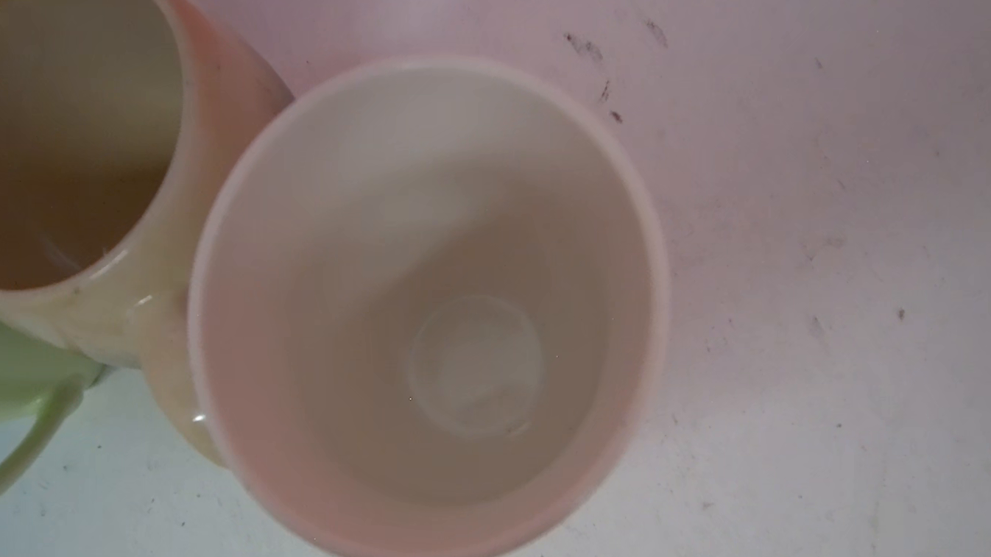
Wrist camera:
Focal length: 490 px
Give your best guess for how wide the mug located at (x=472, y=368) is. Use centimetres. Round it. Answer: 8 centimetres.
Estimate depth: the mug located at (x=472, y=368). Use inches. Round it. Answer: 7 inches.
